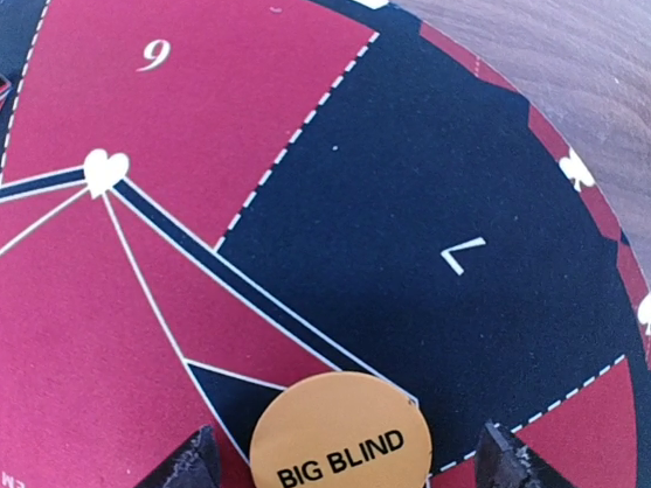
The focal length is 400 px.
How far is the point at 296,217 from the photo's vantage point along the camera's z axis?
108 mm

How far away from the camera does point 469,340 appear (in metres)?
0.10

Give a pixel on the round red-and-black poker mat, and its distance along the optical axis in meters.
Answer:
[433, 175], 0.112 meters

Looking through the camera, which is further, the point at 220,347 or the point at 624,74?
the point at 624,74

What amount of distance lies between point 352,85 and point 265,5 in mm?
45

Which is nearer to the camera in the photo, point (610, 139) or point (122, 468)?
point (122, 468)

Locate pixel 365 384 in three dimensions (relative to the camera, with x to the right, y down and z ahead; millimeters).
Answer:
(10, 36, 97)

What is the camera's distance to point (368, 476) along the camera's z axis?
0.09 metres

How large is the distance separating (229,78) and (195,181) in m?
0.04

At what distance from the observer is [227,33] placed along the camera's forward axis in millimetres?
118

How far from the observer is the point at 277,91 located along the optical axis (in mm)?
114

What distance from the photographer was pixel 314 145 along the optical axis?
4.40 inches

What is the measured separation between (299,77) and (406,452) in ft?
0.37

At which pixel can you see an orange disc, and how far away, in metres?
[341, 448], 0.094 metres

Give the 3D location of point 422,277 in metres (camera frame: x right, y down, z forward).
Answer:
(0.027, 0.009, 0.107)

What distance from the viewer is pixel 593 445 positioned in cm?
9.9

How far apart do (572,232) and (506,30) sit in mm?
81

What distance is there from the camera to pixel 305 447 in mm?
94
